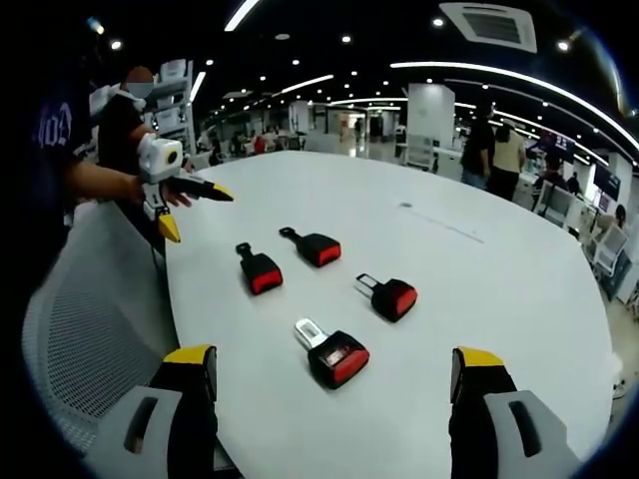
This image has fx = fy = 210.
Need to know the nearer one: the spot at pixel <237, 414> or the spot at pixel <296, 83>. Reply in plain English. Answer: That would be the spot at pixel <237, 414>.
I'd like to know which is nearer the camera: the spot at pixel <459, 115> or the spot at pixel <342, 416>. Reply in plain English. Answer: The nearer one is the spot at pixel <342, 416>.
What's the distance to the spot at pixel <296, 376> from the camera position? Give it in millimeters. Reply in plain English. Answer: Looks like 192 mm.
